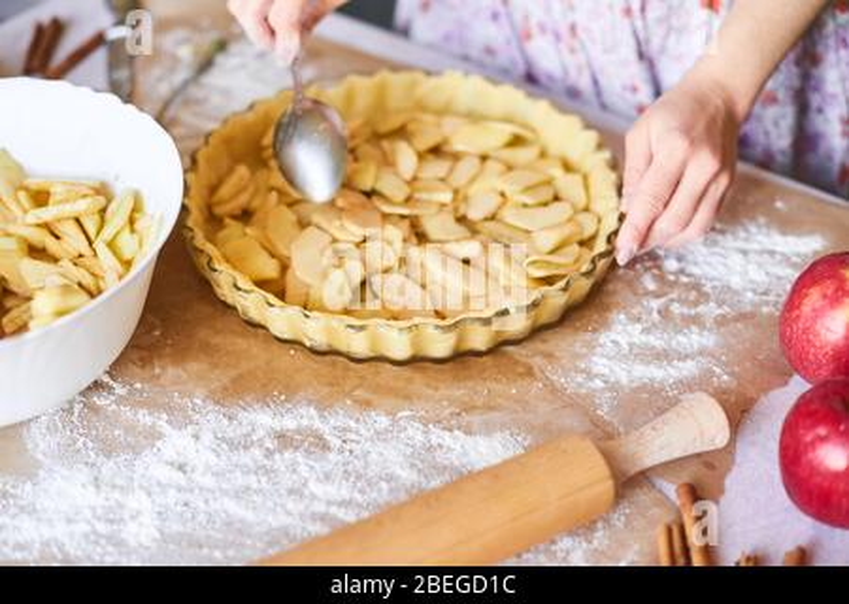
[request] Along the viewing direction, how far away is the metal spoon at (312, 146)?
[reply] The metal spoon at (312, 146) sits about 109.9 cm away.
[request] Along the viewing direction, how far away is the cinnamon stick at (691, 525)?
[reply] The cinnamon stick at (691, 525) sits about 93.3 cm away.
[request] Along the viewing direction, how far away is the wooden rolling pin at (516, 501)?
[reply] The wooden rolling pin at (516, 501) sits about 90.3 cm away.
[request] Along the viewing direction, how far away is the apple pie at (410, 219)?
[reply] The apple pie at (410, 219) sits about 111.1 cm away.
